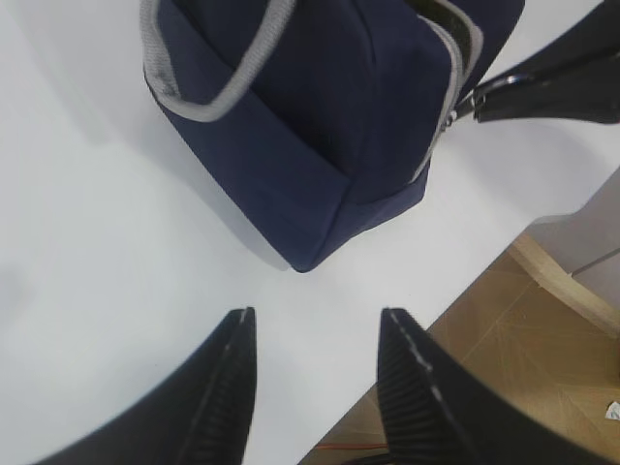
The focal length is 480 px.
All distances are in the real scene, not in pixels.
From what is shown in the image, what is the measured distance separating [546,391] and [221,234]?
1.14m

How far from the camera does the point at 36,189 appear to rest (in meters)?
0.35

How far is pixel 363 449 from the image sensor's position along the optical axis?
3.498 ft

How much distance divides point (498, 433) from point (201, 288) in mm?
295

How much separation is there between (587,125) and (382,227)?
0.931 ft

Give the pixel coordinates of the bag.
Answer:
(320, 116)

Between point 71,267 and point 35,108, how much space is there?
144mm

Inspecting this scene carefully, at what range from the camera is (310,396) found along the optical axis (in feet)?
1.07

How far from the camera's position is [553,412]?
117.8cm

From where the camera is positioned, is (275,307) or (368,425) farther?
(368,425)

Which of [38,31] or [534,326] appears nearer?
[38,31]

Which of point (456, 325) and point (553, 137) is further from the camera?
point (456, 325)

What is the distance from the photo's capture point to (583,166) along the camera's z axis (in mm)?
484

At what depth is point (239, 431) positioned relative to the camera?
9.9 centimetres

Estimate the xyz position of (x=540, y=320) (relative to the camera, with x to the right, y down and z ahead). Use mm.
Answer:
(613, 275, 1281)

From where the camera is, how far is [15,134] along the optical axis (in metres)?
0.37

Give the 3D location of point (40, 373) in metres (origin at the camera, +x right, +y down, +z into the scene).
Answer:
(-0.166, 0.096, 0.297)

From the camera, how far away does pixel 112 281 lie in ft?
1.09
